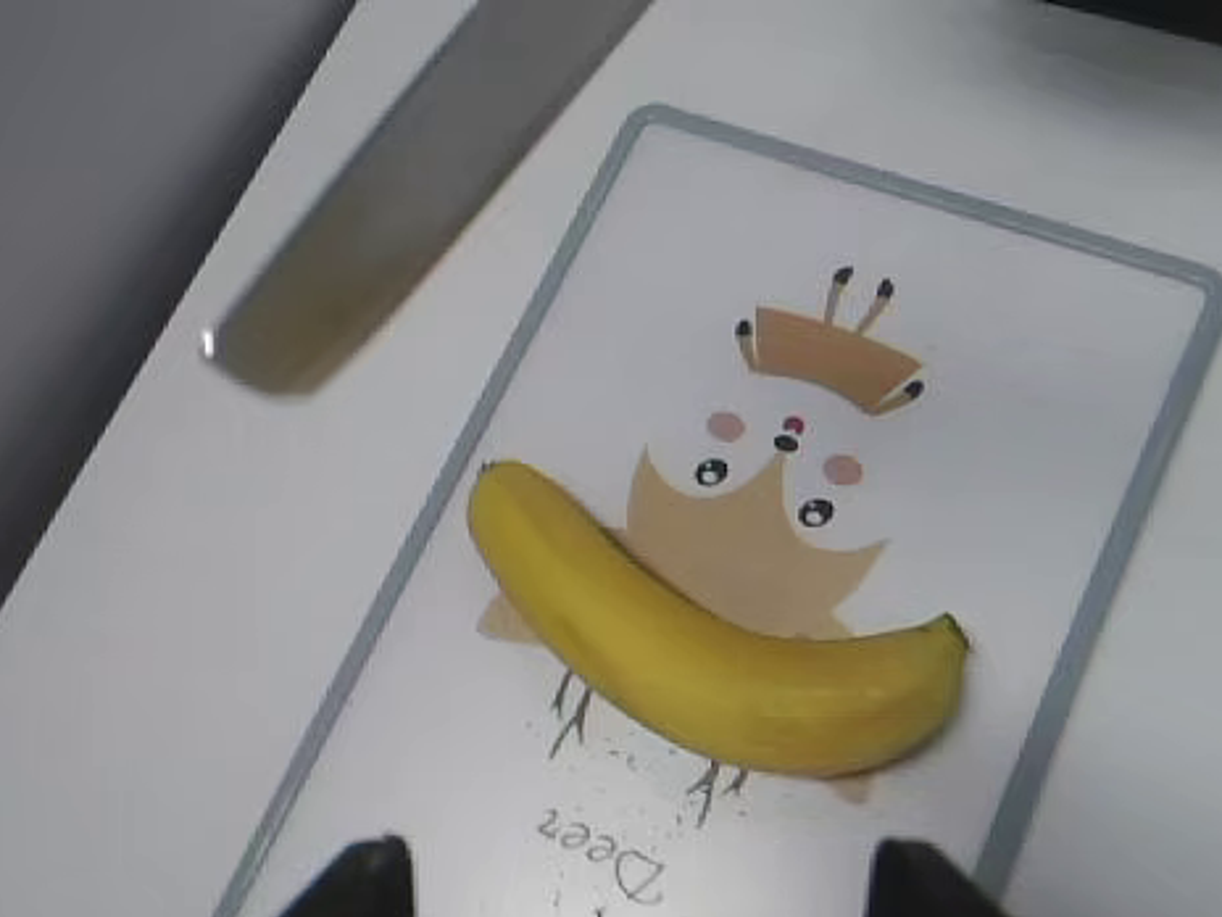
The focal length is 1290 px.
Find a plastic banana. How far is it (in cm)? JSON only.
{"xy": [772, 704], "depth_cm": 36.1}
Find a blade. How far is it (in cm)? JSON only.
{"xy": [269, 335], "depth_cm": 47.7}
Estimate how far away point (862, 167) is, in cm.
43.7
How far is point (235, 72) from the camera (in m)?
0.499
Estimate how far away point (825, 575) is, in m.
0.406
